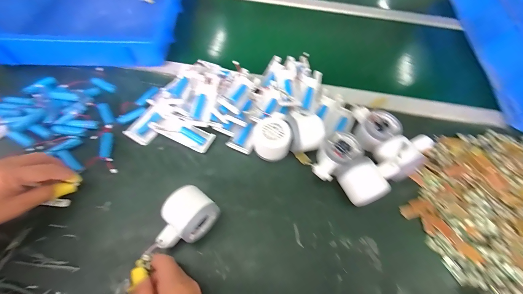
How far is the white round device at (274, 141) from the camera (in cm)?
38.5
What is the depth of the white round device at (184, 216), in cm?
30.8
